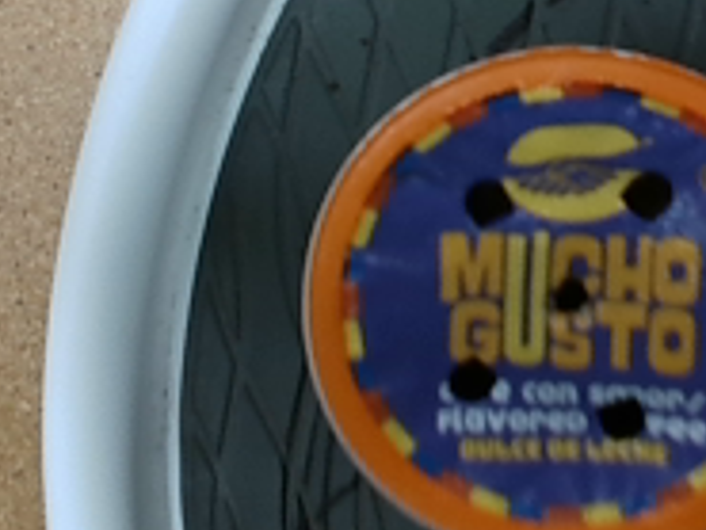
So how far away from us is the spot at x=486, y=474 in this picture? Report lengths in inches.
About 4.5 in
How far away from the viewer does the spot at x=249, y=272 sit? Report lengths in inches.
About 6.2 in
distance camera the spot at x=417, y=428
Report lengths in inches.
About 4.5 in
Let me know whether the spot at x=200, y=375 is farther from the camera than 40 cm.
Nope
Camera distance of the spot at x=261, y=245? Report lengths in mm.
About 157 mm
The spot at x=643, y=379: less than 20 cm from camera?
Yep
